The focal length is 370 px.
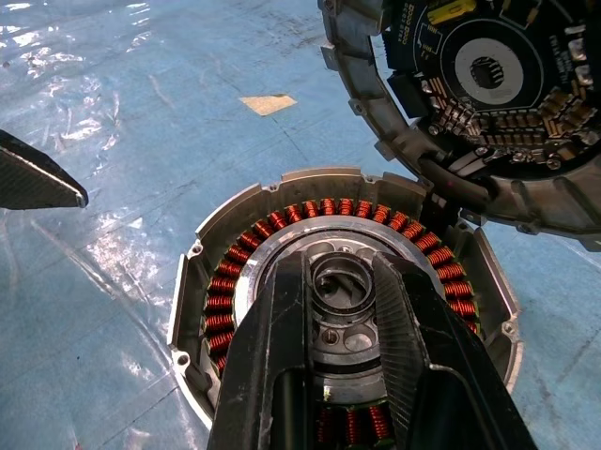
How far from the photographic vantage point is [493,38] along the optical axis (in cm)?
7.4

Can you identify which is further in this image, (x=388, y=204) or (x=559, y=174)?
(x=388, y=204)

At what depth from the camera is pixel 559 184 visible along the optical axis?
0.08 meters

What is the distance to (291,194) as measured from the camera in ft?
0.41

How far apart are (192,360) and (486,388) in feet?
0.22

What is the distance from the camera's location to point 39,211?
0.17 metres

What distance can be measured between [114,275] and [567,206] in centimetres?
14.5

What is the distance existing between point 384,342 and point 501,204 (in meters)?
0.05

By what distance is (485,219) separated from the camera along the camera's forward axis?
0.349 ft

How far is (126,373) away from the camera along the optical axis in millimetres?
116

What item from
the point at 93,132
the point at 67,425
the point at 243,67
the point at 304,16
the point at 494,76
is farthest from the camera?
the point at 304,16

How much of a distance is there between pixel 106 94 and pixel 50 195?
0.14m

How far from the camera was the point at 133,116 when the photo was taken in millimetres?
215

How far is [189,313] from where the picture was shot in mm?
101

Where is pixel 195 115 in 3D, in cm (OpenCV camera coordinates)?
(-5.8, -6.4, 21.0)

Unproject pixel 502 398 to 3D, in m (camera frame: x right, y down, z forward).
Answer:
(0.032, 0.026, 0.057)

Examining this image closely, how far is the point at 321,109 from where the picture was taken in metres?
0.20

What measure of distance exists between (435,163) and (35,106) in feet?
0.80

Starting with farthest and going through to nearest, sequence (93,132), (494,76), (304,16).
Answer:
(304,16), (93,132), (494,76)

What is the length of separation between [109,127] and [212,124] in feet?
0.20

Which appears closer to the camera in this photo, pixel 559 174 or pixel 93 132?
pixel 559 174

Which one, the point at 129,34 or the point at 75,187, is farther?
the point at 129,34

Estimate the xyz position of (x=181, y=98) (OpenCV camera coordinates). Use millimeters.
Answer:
(-70, -78, 223)
